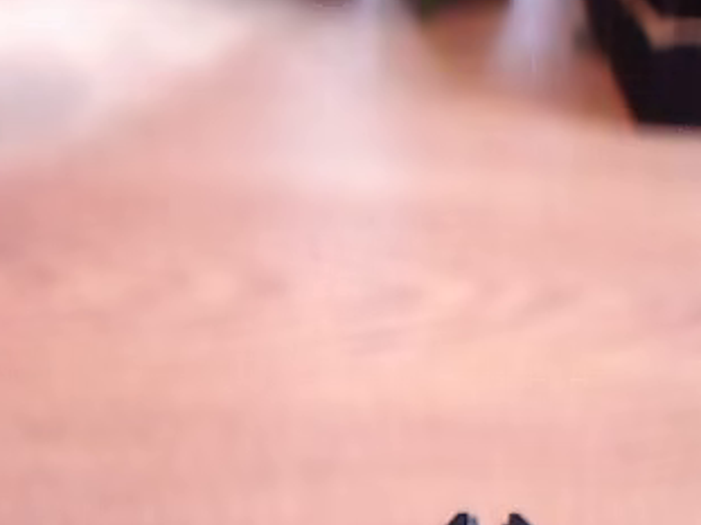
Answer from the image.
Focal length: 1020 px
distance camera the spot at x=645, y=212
The camera sees the spot at x=645, y=212 at a depth of 0.355m.
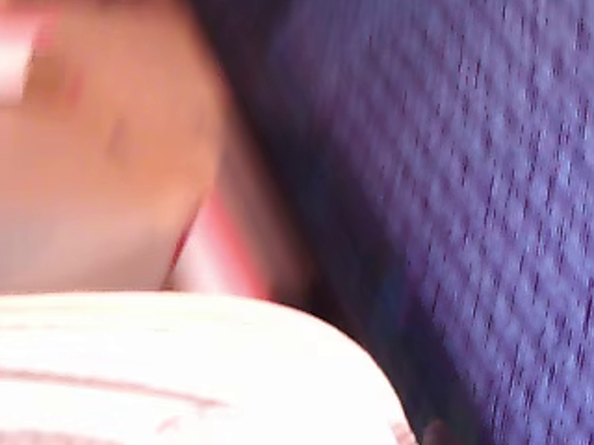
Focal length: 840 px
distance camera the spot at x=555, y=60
The camera sees the spot at x=555, y=60 at a depth of 0.350m.
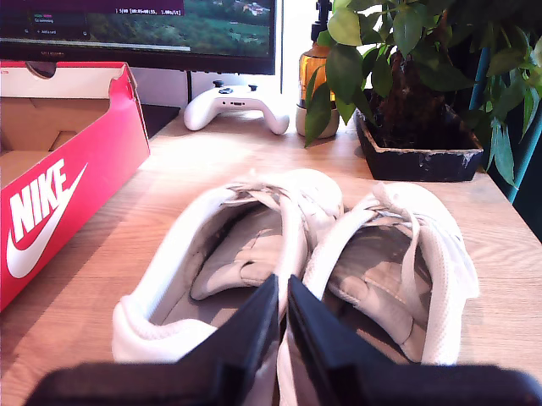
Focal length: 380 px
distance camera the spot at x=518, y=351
The camera sees the spot at x=518, y=351 at a depth of 0.257m.
